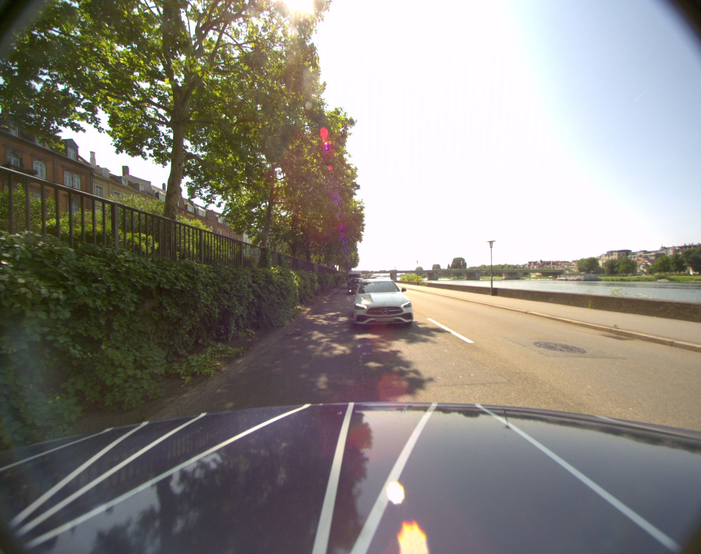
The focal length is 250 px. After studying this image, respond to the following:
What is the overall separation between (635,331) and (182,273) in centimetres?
1134

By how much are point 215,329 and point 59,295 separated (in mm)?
2885

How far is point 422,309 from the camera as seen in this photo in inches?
476

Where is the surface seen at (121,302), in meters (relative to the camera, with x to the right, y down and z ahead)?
(-2.92, 0.29, 3.12)

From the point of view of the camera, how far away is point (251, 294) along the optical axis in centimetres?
681

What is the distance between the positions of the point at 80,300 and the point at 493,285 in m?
19.9

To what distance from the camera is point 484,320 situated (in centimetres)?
906

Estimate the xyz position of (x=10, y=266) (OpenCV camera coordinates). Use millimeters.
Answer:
(-3192, -123, 2300)

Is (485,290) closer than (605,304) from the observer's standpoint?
No

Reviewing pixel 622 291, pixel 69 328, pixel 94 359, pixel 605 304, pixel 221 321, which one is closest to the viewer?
pixel 69 328

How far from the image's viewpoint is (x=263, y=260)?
9.35 m

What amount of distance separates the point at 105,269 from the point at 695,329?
13606mm

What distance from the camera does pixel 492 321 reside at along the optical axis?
29.6ft

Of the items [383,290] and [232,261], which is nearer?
[232,261]

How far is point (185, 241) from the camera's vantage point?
499 centimetres

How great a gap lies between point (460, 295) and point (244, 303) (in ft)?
56.9

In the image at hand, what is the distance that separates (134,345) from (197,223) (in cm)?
5523

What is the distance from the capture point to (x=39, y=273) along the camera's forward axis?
94.3 inches

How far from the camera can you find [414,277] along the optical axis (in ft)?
152

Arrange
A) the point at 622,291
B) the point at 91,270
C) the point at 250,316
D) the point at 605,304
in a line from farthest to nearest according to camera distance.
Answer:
the point at 622,291
the point at 605,304
the point at 250,316
the point at 91,270

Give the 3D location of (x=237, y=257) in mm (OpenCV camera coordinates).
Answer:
(-3409, -656, 7343)

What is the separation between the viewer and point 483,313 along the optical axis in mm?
11098

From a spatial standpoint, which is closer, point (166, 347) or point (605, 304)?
point (166, 347)
